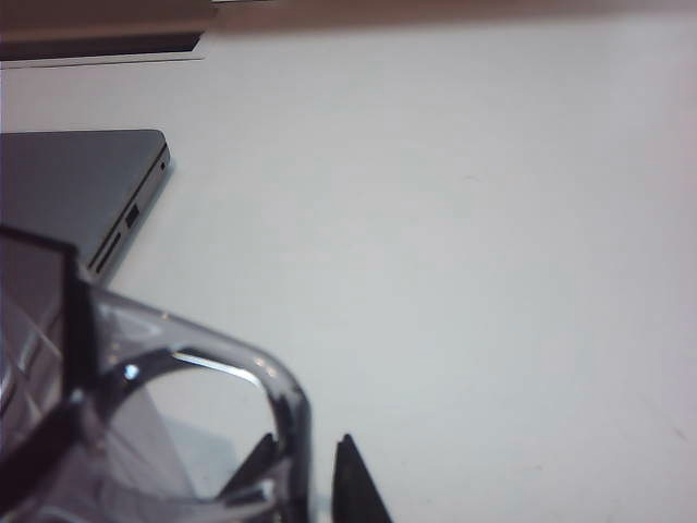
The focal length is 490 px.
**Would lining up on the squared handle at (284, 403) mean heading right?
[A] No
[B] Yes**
[A]

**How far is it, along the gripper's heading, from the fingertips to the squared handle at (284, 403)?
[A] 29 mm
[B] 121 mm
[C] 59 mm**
[C]

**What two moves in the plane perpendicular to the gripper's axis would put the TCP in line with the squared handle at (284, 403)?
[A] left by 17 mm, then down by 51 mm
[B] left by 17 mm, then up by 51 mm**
[A]

